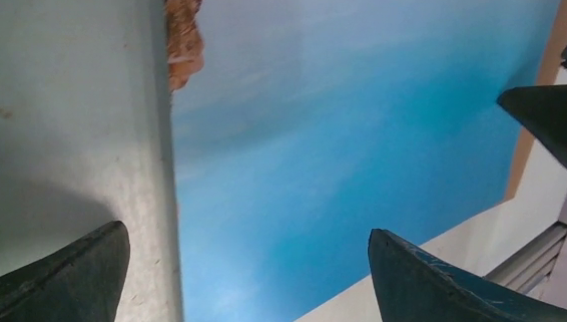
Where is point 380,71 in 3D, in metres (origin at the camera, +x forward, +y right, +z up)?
(0.211, 0.045, 0.042)

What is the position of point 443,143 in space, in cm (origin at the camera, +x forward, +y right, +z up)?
(27.9, 9.9, 1.0)

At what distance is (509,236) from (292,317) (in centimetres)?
30.7

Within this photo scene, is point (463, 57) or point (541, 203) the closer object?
point (463, 57)

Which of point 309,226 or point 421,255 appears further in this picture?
point 309,226

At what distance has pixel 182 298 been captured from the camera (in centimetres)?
16.7

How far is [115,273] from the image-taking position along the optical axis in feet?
0.473

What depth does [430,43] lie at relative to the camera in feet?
0.759

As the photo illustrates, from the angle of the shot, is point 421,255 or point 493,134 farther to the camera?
point 493,134

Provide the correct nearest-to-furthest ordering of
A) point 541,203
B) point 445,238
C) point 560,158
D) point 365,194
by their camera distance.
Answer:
point 365,194
point 560,158
point 445,238
point 541,203

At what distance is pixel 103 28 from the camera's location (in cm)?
12.3

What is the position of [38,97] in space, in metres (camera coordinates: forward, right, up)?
(0.116, -0.069, 0.018)

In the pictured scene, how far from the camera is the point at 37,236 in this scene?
127mm

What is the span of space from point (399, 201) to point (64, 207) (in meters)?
0.193

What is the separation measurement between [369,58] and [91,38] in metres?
0.124

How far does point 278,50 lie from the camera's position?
0.534ft

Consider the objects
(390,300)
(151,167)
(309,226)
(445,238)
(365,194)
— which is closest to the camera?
(390,300)

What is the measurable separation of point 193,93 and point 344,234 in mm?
131

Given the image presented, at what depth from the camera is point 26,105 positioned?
0.115 metres

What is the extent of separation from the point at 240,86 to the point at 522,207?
0.383 meters

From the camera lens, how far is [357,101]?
207mm

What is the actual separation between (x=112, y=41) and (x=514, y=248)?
47.2 centimetres

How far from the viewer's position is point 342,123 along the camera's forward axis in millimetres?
205
